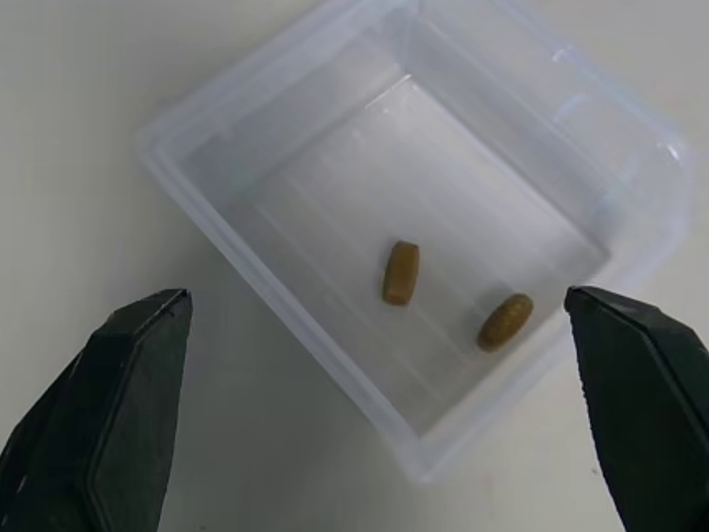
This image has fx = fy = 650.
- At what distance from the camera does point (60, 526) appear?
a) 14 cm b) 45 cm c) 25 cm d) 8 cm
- d
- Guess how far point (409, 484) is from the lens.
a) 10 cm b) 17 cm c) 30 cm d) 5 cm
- b
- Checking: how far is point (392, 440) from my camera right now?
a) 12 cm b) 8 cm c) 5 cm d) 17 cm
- d
